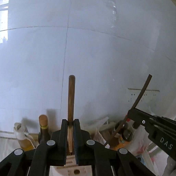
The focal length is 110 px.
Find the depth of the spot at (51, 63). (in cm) 29.1
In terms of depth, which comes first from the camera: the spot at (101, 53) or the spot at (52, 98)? spot at (101, 53)
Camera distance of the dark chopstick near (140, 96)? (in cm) 16.3
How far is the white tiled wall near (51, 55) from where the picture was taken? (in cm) 27.7
